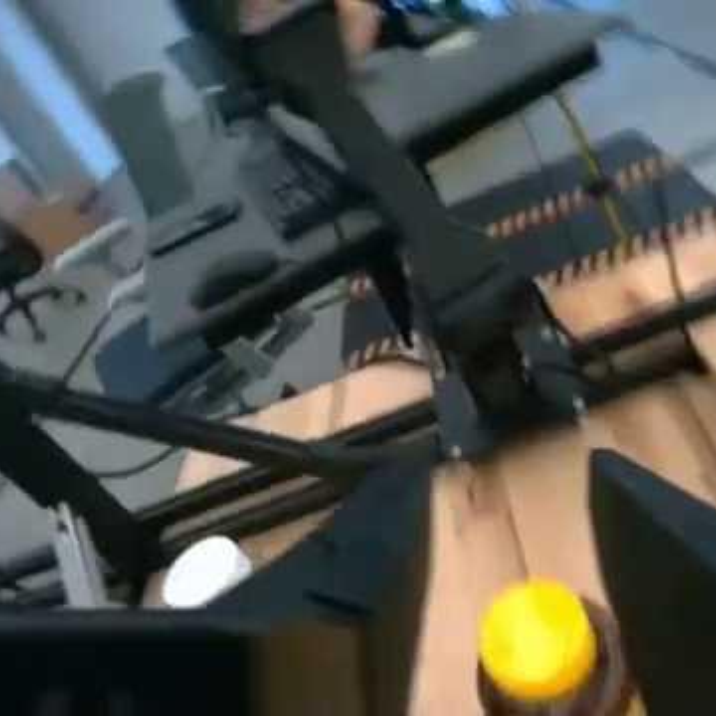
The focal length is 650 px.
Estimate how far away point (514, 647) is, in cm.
26.3
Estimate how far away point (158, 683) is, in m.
0.04
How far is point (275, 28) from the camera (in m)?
0.51
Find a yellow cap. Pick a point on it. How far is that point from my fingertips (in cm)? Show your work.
Where the fingertips would meet: at (518, 470), depth ≈ 10.9 cm
Yellow cap: at (537, 645), depth ≈ 26.1 cm
Ahead = object depth - fingertip depth = 26.1 - 10.9 = 15.2 cm
Right of the fingertips ≈ 2.3 cm
Down from the fingertips ≈ 9.7 cm
Total distance = sqrt(ahead^2 + right^2 + down^2) = sqrt(15.2^2 + 2.3^2 + 9.7^2) = 18.2 cm
